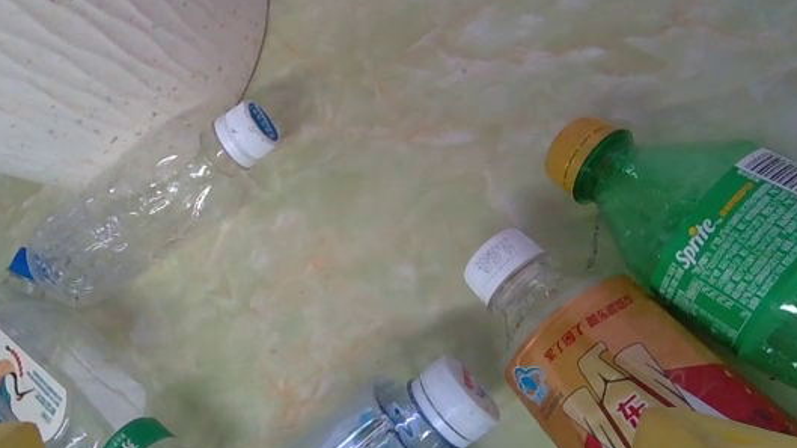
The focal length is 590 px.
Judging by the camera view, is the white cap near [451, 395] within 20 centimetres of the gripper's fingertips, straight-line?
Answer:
yes
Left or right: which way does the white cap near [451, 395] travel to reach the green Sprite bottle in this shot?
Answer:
right
